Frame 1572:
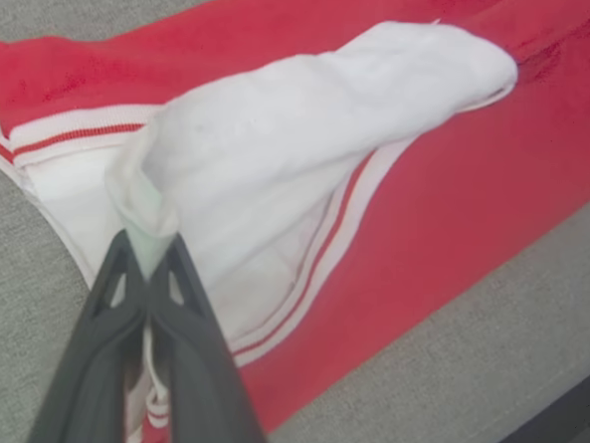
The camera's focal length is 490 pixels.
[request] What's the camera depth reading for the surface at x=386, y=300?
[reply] around 20.9 cm
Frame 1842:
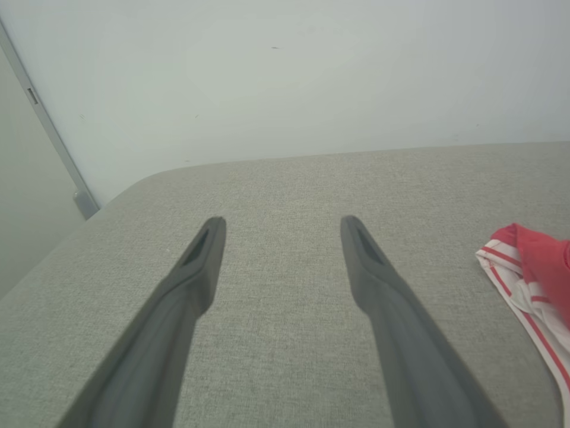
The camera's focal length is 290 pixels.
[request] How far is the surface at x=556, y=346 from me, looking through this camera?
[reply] around 17.5 cm
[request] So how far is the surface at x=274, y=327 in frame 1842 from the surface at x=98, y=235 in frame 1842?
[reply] around 30.0 cm
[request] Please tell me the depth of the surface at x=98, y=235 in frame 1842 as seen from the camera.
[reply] around 39.3 cm
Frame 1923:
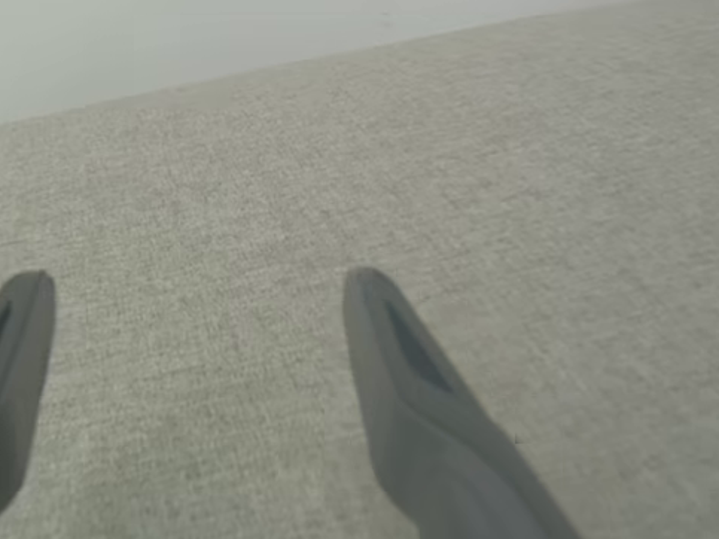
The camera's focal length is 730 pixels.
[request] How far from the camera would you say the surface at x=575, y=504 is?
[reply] around 13.3 cm
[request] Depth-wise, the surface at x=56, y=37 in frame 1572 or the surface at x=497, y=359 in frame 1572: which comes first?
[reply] the surface at x=56, y=37 in frame 1572
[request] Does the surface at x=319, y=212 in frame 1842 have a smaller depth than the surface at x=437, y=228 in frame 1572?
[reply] no
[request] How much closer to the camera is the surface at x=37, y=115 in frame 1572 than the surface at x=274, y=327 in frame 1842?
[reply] 5.0 cm
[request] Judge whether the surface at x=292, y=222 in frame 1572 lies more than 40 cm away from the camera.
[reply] no
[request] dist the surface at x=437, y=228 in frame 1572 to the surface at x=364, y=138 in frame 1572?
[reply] around 4.9 cm
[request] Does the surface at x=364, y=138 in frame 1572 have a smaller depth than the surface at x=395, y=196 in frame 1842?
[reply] yes
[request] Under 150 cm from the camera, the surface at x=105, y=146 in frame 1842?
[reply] yes
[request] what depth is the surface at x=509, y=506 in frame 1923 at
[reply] around 7.2 cm
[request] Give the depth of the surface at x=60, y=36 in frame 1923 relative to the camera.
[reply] around 44.6 cm
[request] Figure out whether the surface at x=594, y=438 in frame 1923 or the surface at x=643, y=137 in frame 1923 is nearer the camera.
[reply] the surface at x=594, y=438 in frame 1923
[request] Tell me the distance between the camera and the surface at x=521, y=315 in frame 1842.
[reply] around 19.6 cm
